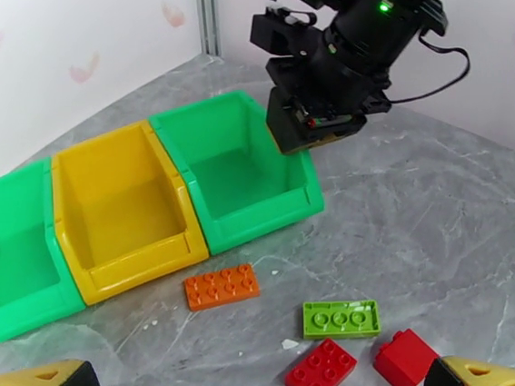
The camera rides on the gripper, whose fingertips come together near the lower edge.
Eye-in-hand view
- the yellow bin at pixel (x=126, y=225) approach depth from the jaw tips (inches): 10.9
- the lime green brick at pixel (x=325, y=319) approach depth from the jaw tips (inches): 6.5
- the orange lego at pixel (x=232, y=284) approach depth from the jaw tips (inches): 7.9
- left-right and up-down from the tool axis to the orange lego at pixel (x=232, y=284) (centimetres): left: 2.8 and down: 13.6
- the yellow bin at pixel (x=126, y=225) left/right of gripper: left
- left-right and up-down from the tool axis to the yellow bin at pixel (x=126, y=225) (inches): left: 5.8 and down: 4.8
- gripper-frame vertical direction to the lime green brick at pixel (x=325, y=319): down
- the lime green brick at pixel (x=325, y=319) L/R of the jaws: right
